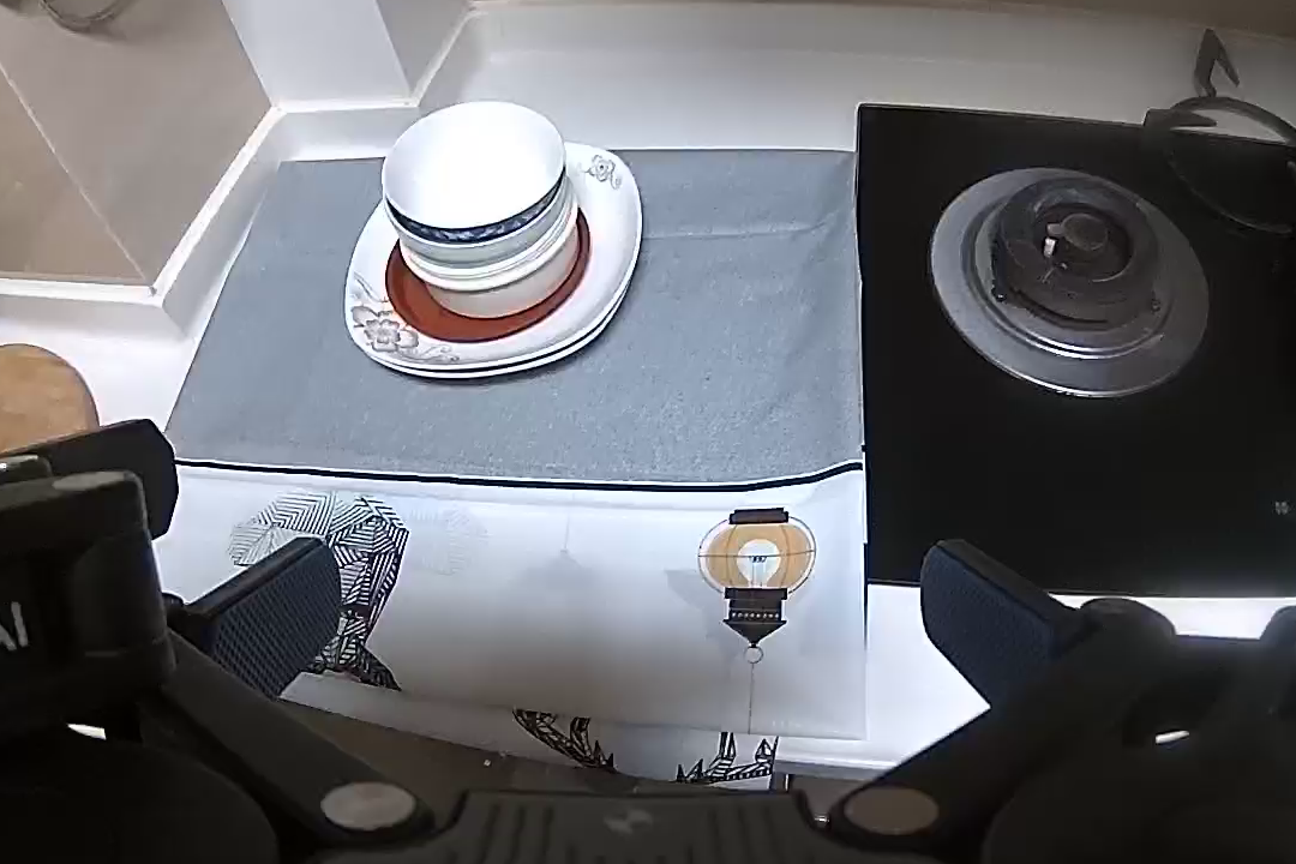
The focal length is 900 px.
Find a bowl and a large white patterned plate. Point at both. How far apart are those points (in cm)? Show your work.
Bowl: at (484, 167), depth ≈ 55.8 cm
Large white patterned plate: at (604, 183), depth ≈ 63.8 cm
Offset across the image ≈ 7.4 cm
Depth offset = 63.8 − 55.8 = 8.0 cm
Total distance = √(offset across the image² + depth offset²) = √(7.4² + 8.0²) = 10.9 cm
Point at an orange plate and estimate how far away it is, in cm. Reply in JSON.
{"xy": [418, 307], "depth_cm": 59.9}
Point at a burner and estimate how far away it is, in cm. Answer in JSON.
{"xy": [1071, 281], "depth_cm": 52.1}
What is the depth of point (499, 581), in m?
0.49
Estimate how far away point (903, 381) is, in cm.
52.9
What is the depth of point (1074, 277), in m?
0.52
